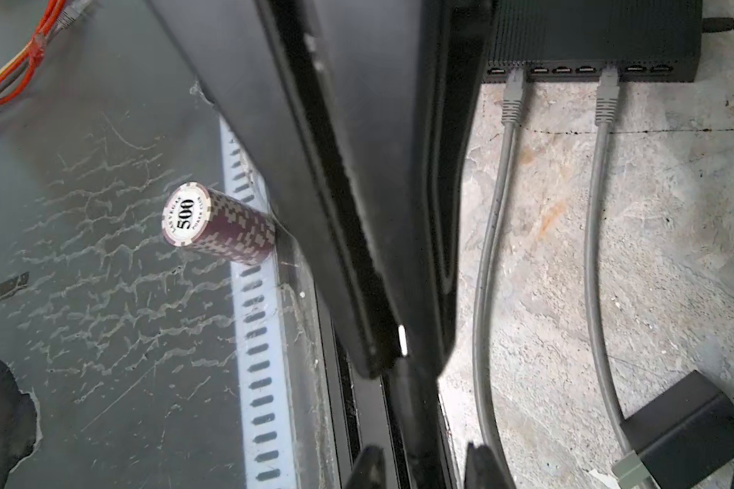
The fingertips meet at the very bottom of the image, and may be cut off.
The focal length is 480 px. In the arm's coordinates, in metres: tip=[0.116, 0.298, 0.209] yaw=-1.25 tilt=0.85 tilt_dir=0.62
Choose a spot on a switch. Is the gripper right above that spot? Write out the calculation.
Switch: pixel (597, 15)
Where the gripper would land: (417, 469)
Gap right in the picture: about 0.061 m
Gap up in the picture: about 0.213 m
Picture right, in the arm's axes = (cos(yaw), sin(yaw)) = (cos(-1.25), sin(-1.25)) = (0.315, -0.949)
Picture up, in the arm's axes = (-sin(yaw), cos(yaw)) = (0.949, 0.315)
Move = gap right * picture right + gap up * picture up = 0.061 * (0.315, -0.949) + 0.213 * (0.949, 0.315) = (0.221, 0.009) m
New position = tip + move = (0.116, 0.298) + (0.221, 0.009) = (0.337, 0.307) m
Distance to move = sqrt(0.221^2 + 0.009^2) = 0.221 m
Lined up (within 0.02 m)? 0.221 >= 0.02, so no
